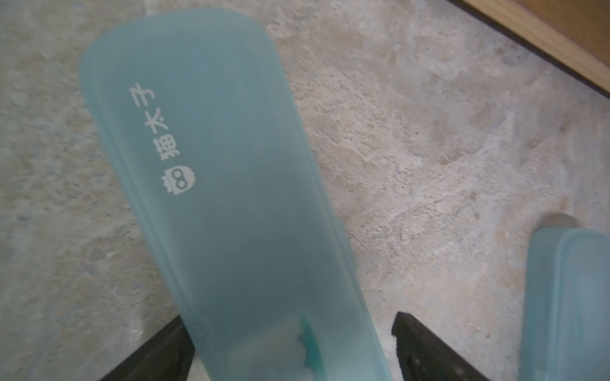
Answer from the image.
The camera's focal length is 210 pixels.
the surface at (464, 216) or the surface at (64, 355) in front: the surface at (64, 355)
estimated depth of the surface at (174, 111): 9.8 cm
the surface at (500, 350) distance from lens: 15.2 cm
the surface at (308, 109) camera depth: 11.2 cm
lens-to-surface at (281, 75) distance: 10.8 cm
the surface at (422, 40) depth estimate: 13.1 cm
